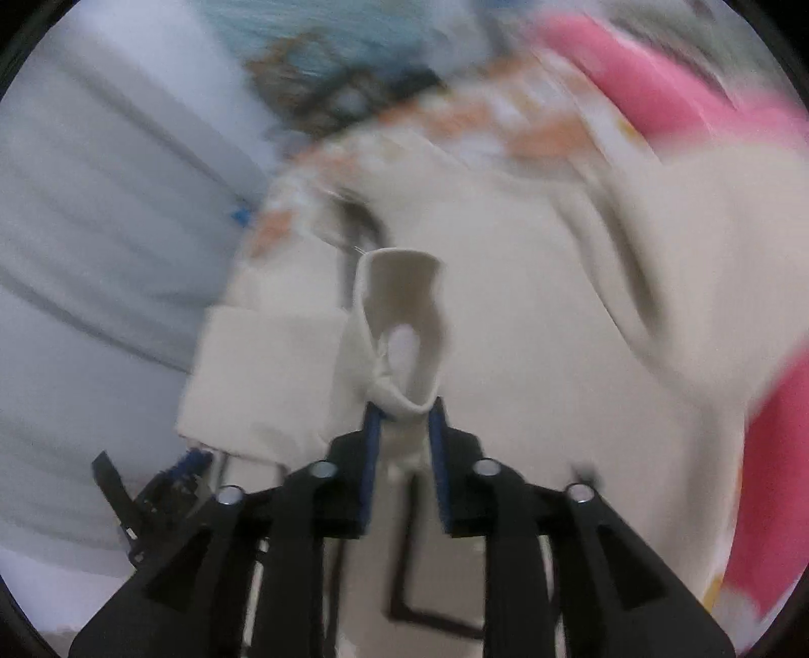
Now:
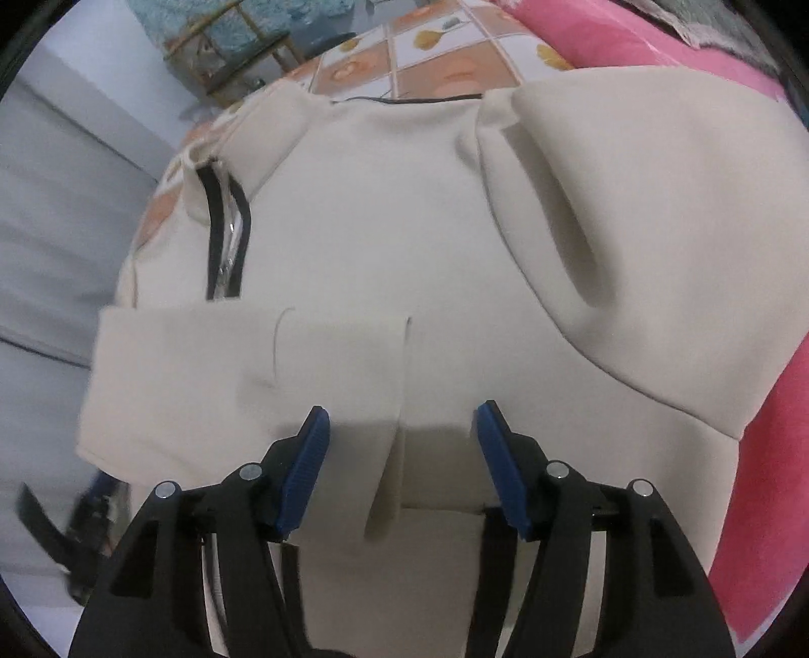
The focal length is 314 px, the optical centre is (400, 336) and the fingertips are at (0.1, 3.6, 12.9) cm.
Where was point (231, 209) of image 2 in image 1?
[371, 239]
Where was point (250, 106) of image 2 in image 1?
[370, 147]
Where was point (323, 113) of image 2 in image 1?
[455, 172]
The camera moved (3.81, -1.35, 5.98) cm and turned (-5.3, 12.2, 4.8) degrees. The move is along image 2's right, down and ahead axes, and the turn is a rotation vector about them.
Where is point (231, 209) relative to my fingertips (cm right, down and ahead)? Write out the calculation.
Same point in image 1: (371, 239)
Lens distortion: too large to triangulate
Depth ≈ 21.0 cm
Right of the camera ≈ -13.6 cm
Down from the camera ≈ -10.2 cm
Offset = (right, down, depth) - fingertips = (-13.6, -10.2, 21.0) - (0.1, 3.6, 12.9) = (-13.7, -13.8, 8.1) cm
Would the fingertips close on that exact spot? no
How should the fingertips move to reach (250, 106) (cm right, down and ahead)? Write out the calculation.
Same point in image 1: (370, 147)
Lens distortion: too large to triangulate
Depth ≈ 17.6 cm
Right of the camera ≈ -11.9 cm
Down from the camera ≈ -18.2 cm
Offset = (right, down, depth) - fingertips = (-11.9, -18.2, 17.6) - (0.1, 3.6, 12.9) = (-12.0, -21.8, 4.7) cm
Would the fingertips close on that exact spot? no
